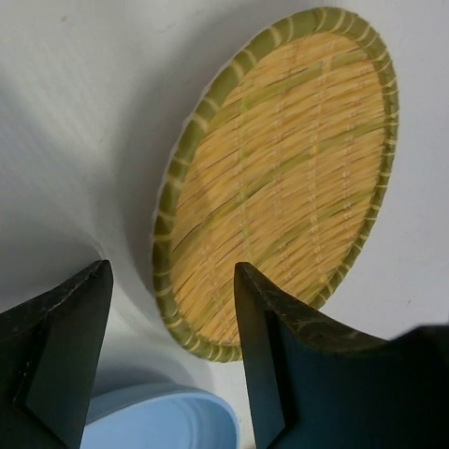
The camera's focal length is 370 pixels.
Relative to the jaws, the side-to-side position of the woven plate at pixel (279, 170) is 5.3 centimetres right.
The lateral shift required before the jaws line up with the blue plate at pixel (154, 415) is 1.0 centimetres left.
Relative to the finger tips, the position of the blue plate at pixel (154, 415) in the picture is lower.
